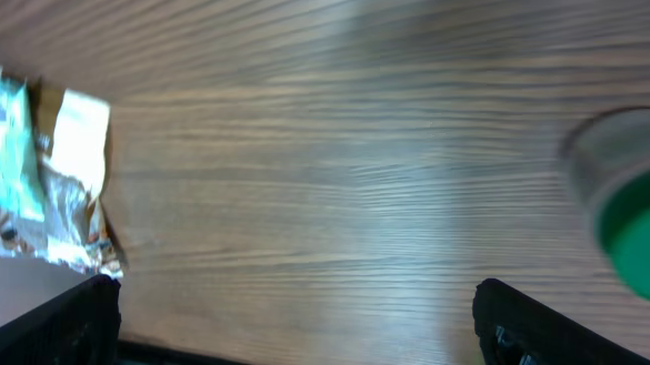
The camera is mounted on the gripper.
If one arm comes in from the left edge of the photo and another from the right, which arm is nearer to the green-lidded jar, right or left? right
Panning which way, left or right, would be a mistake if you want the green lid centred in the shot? left
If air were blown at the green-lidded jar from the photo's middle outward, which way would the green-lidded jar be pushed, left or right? right
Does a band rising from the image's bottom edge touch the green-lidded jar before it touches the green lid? no
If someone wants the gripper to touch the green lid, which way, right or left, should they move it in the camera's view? right
